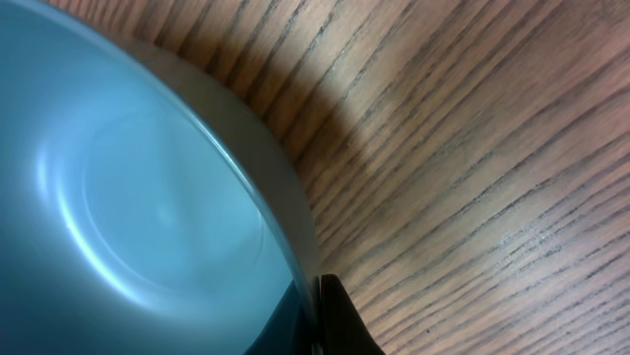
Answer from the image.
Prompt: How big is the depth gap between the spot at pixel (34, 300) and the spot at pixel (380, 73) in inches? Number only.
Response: 0.9

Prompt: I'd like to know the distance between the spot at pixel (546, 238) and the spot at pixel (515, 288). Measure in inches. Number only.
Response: 1.0

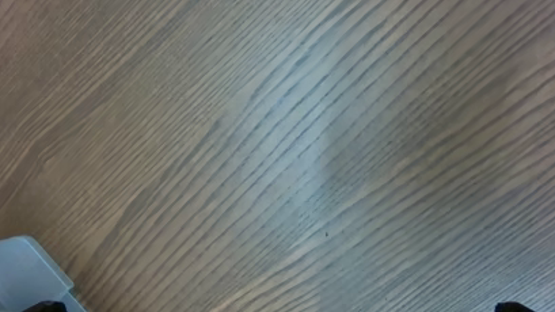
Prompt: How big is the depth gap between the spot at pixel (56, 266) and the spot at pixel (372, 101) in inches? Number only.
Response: 2.6

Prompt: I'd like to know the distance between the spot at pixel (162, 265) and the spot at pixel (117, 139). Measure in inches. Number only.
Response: 4.6

